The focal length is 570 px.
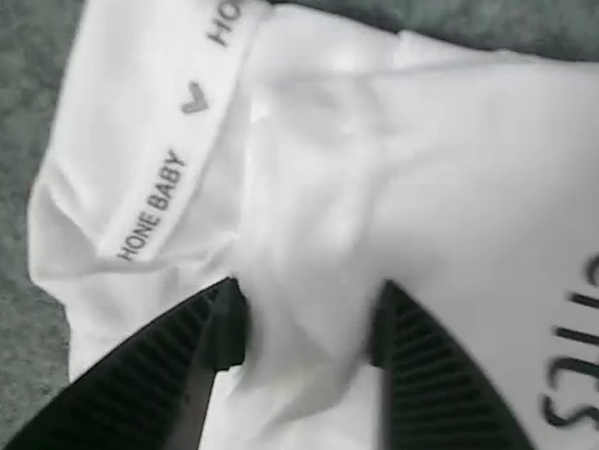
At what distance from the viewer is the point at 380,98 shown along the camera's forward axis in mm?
109

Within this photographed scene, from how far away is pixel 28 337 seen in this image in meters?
0.143

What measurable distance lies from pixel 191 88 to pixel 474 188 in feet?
0.197

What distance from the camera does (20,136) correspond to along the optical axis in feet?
0.390

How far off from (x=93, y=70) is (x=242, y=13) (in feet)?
0.106

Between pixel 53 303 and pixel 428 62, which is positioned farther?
pixel 53 303

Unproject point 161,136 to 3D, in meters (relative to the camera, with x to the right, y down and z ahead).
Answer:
(-0.028, -0.018, 0.116)

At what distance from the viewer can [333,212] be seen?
11.7 cm

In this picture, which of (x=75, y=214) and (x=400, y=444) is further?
(x=75, y=214)

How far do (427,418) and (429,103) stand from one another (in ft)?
0.186

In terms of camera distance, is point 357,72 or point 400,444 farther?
point 357,72

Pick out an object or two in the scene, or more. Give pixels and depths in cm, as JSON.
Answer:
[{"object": "white shirt", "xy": [475, 205], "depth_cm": 11.7}]

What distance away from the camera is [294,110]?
11.0cm

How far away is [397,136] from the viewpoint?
11.1cm

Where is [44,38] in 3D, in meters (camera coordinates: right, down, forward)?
(-0.050, -0.036, 0.110)

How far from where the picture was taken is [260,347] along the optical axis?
0.425ft

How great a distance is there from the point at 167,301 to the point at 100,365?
32 mm

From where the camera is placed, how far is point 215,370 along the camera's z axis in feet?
0.382
